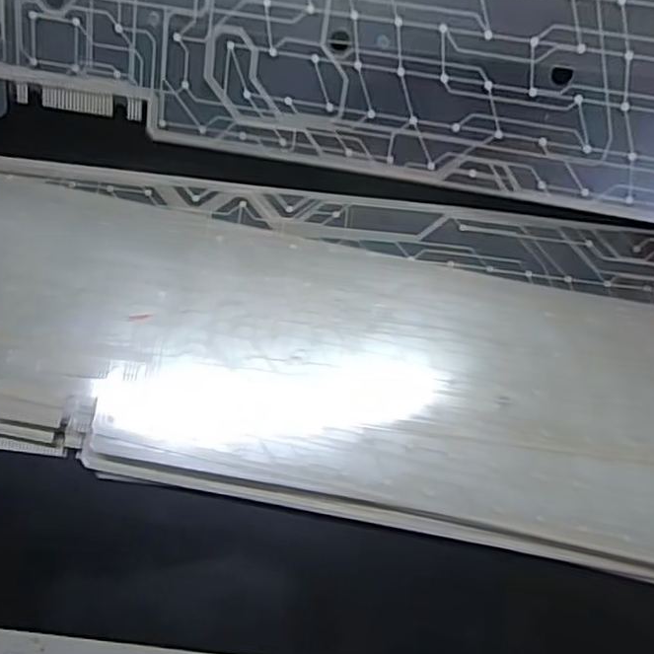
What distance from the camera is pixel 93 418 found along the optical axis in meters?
0.29

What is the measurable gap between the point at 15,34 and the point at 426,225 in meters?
0.20

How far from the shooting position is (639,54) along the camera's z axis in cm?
27.7

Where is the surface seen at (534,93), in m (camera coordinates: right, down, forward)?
(0.086, -0.098, 0.288)

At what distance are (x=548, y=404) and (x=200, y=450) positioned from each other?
157 mm

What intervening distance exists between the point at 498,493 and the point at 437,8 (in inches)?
8.13

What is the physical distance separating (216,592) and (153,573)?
30mm

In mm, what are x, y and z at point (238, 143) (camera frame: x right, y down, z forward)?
(-42, -84, 308)

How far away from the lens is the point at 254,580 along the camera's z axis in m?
0.30

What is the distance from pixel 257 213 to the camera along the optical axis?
1.054 ft

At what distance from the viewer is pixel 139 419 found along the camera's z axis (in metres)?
0.29

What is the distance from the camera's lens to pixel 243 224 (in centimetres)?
31.8

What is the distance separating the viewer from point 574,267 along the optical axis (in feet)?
1.06

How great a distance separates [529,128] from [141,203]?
17.9cm

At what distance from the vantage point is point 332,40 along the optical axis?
291mm

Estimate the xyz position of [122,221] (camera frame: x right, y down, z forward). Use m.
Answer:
(-0.099, -0.050, 0.315)

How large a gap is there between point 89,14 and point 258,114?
3.30 inches

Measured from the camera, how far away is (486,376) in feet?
0.99
